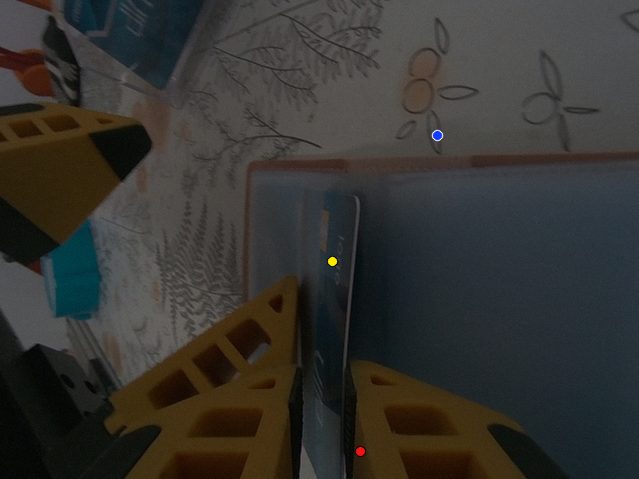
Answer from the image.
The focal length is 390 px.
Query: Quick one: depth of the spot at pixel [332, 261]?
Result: ~10.4 cm
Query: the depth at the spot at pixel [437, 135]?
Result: ~10.1 cm
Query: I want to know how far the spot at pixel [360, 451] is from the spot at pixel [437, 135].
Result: ~7.5 cm
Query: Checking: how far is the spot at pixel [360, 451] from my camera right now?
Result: ~6.2 cm
